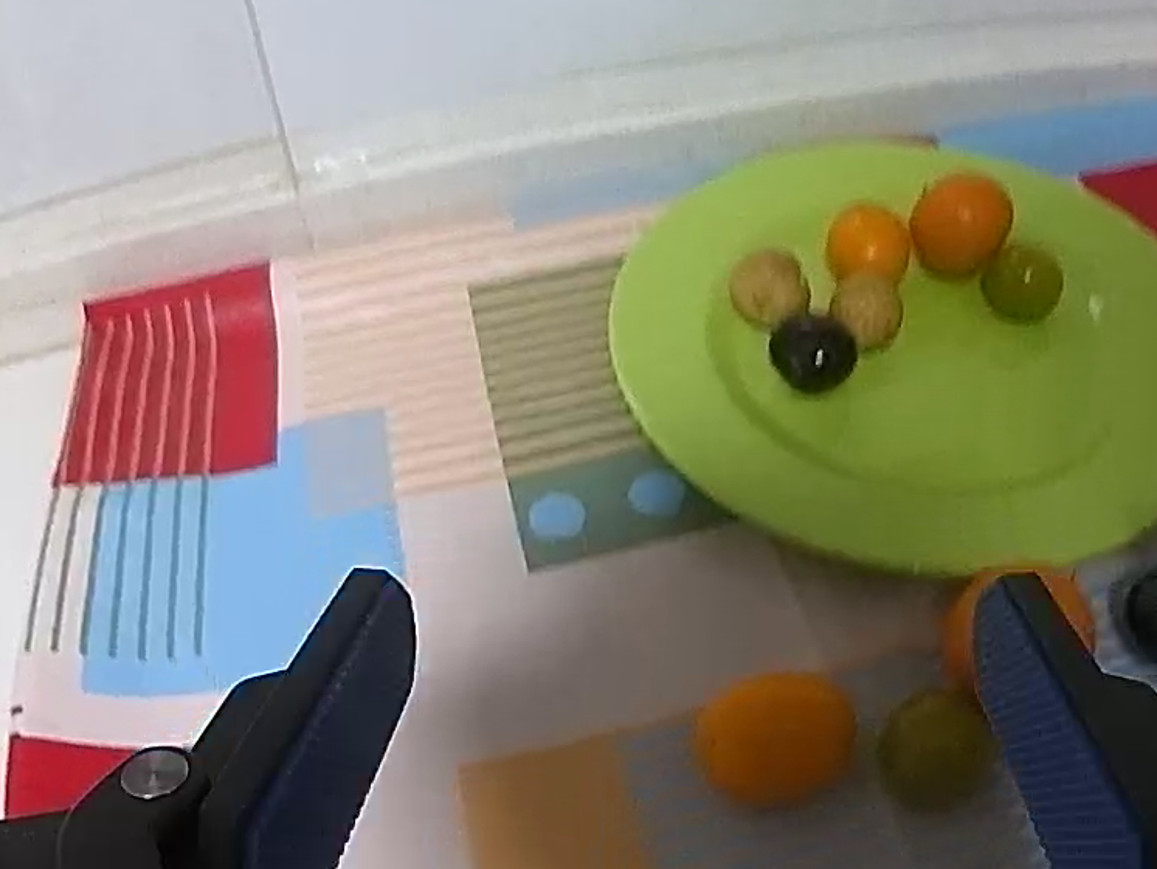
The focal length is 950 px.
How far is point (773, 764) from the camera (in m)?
0.202
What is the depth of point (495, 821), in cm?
21.2
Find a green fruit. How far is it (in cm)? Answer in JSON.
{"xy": [932, 751], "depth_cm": 20.3}
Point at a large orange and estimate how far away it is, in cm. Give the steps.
Location: (967, 213)
Endpoints: (921, 260), (998, 183)
Size in the image = sqrt((998 - 921)^2 + (260 - 183)^2) = 109 px
True size ≈ 4.2 cm
Distance from the camera = focal length * true size / size in the image = 950 * 4.2 / 109 = 36.6 cm
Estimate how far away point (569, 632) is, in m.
0.255
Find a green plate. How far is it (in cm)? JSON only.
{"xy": [976, 444], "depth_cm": 29.8}
